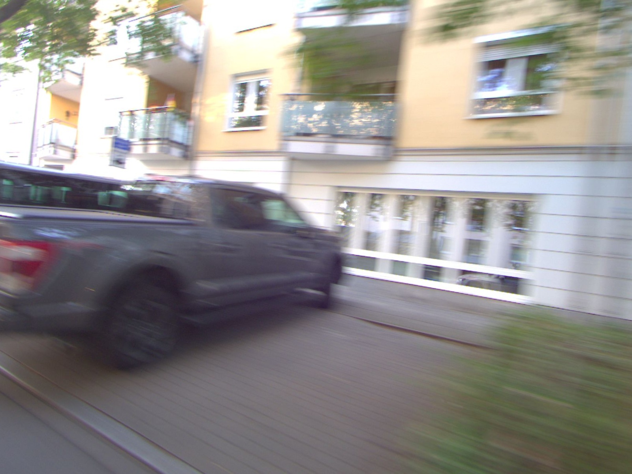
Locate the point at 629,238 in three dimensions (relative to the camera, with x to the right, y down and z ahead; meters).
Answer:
(5.27, 0.03, 6.54)

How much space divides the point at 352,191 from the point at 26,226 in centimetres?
731

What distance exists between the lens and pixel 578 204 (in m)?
6.94

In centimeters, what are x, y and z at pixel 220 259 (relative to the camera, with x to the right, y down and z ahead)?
(-111, 25, 451)

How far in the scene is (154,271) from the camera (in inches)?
163

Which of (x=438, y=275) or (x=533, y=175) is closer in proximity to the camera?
(x=533, y=175)

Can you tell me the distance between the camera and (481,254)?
789 centimetres

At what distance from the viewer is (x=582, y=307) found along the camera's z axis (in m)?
6.78

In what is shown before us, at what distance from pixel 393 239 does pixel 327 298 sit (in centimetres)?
288

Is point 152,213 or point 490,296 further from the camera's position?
point 490,296

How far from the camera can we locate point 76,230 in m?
3.22

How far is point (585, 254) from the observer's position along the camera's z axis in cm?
671

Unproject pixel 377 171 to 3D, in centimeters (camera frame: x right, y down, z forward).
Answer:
(141, -145, 898)

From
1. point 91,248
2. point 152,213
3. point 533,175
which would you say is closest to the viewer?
point 91,248

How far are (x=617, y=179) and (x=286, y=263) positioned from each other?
230 inches

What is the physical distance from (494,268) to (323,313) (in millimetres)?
3662

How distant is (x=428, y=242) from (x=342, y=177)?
252cm

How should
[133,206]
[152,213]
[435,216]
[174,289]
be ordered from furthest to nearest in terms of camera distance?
[435,216], [133,206], [152,213], [174,289]

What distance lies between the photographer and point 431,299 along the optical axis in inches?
321

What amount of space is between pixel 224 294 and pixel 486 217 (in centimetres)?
1114

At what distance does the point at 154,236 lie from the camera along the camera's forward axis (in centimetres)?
381

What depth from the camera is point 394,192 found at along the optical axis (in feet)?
29.3

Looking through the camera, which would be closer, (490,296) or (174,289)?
(174,289)
